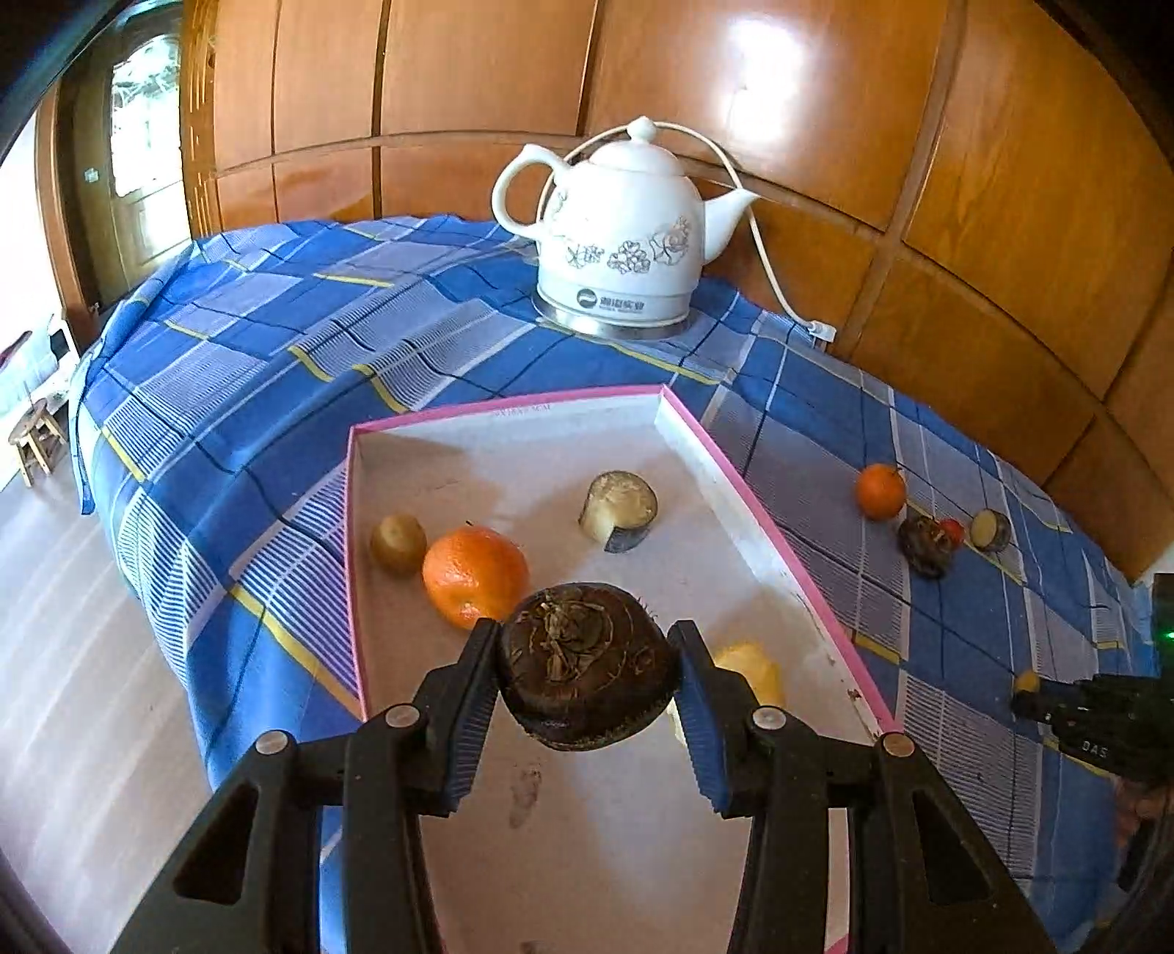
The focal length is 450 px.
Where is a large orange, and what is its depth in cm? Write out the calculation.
Position in the image: (475, 571)
Opposite edges: (430, 598), (522, 554)
Apparent size = √((522 − 430)² + (598 − 554)²) = 102 px
Actual size ≈ 4.0 cm
Depth = focal length × actual size ÷ apparent size = 450 × 4.0 ÷ 102 = 17.6 cm
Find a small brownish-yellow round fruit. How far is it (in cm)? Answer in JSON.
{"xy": [397, 538], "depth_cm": 18.2}
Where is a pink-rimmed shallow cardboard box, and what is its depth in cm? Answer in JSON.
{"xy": [569, 853], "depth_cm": 12.9}
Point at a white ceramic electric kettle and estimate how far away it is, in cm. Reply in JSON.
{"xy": [625, 236], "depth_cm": 30.6}
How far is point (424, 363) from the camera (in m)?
0.305
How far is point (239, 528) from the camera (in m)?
0.186
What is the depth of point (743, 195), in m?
0.306
